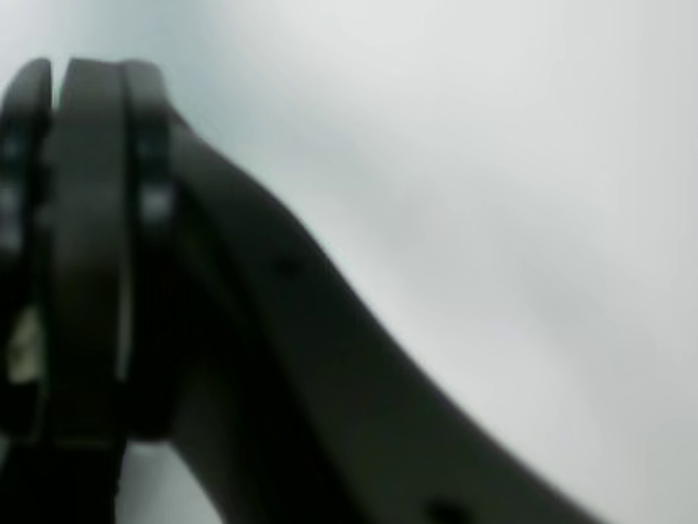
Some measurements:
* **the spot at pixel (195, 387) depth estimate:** 4 in.
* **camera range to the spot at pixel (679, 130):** 10 in.
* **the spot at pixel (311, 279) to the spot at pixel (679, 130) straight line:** 7 in.
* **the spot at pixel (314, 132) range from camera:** 9 in.
